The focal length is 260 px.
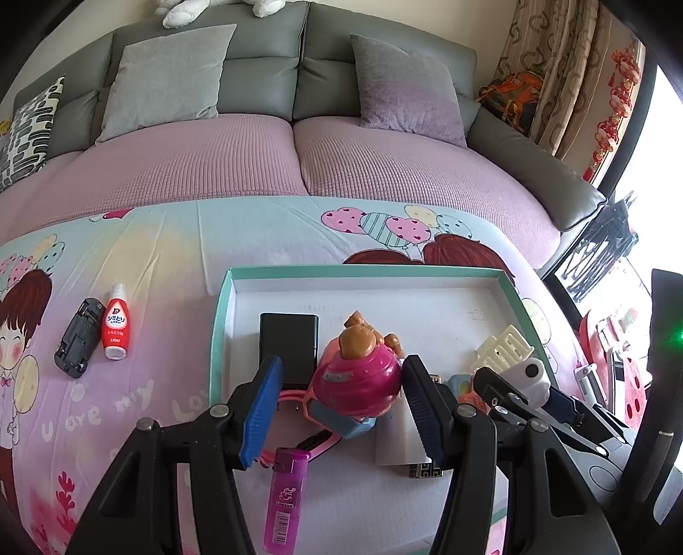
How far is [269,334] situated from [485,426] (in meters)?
0.141

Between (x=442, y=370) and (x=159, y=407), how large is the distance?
0.754ft

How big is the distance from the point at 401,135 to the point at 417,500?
777 millimetres

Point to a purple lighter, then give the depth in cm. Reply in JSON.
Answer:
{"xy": [286, 500], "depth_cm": 11.3}

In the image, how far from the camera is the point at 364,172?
0.443 meters

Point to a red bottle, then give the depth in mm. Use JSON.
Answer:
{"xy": [116, 322], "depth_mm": 161}

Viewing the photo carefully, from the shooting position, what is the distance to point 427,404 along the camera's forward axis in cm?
8.2

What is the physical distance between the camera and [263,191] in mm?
375

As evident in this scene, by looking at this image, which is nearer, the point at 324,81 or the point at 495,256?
the point at 495,256

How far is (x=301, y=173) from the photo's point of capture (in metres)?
0.467

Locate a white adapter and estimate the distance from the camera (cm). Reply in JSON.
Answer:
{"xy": [397, 444], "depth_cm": 13.0}

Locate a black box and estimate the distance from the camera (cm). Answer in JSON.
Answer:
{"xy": [289, 342], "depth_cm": 17.0}

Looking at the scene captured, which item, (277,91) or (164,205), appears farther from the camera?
(277,91)

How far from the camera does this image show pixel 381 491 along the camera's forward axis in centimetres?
14.2

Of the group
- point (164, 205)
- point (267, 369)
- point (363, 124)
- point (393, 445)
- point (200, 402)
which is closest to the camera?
point (267, 369)

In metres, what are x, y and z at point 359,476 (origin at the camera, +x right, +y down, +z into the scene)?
(0.013, 0.124, 0.147)

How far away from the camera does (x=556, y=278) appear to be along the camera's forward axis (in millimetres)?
1111

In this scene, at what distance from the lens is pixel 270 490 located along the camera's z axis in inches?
4.61

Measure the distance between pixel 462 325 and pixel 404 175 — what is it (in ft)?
1.113

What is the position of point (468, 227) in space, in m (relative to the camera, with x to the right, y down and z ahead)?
(0.200, -0.104, 0.367)

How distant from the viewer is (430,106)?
643 mm
